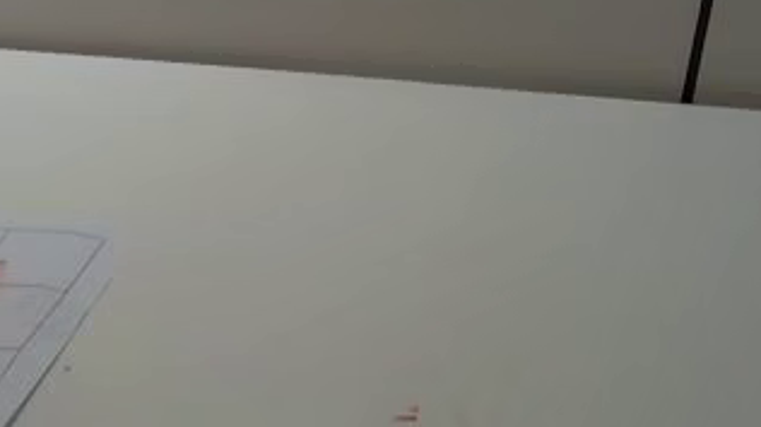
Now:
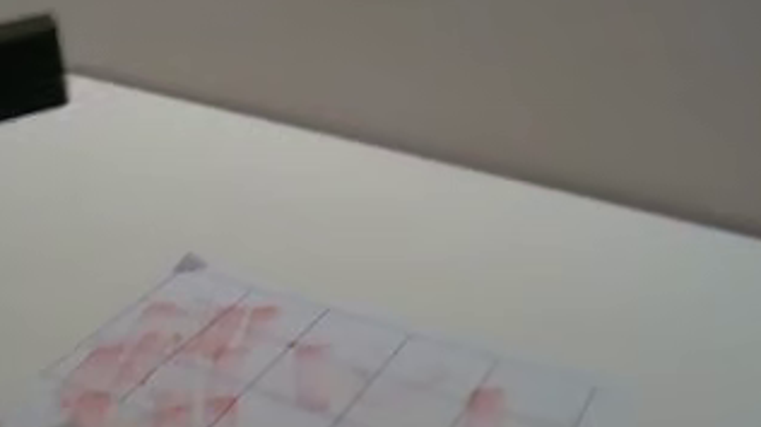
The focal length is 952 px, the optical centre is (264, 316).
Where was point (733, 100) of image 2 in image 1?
out of view
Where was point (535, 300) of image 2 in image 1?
[60, 163]
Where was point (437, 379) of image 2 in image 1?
out of view
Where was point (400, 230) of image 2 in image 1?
out of view
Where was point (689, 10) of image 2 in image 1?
out of view
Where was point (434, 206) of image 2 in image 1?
out of view
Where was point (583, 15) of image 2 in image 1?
out of view
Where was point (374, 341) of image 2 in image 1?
out of view
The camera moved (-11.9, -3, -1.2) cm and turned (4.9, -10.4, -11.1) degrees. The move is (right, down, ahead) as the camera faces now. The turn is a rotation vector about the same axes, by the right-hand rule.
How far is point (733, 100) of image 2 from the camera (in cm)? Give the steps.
Match in image 1: out of view, so can't triangulate
Depth ≈ 42.1 cm
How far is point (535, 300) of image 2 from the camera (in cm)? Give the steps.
Match in image 1: (60, 163)
Lens distortion: small
Without the rotation = (60, 163) rotated by (-4.9, 10.4, 11.1) degrees = (260, 229)
Parallax in x = 260 - 535 = -275 px
Pixels from centre = 260 - 264 = -4 px
Depth = (focal length × move right - pixels from centre × move ahead) / parallax = (952 × (-11.9) - (-4) × (-1.2)) / (-275) = (-11328.8 - 4.8) / (-275) = -11333.6 / (-275) = 41.2 cm
